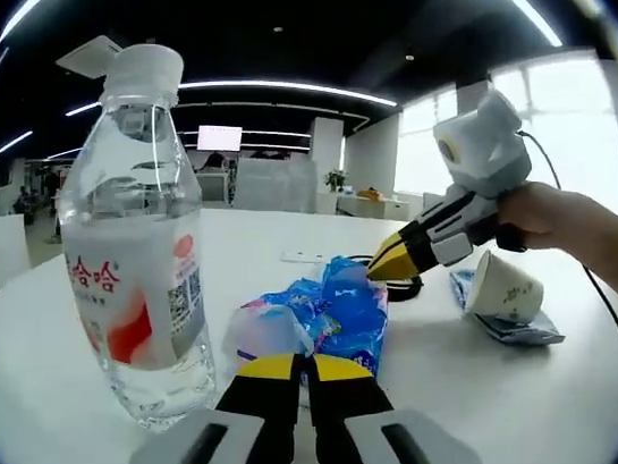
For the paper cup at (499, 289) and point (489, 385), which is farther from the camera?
paper cup at (499, 289)
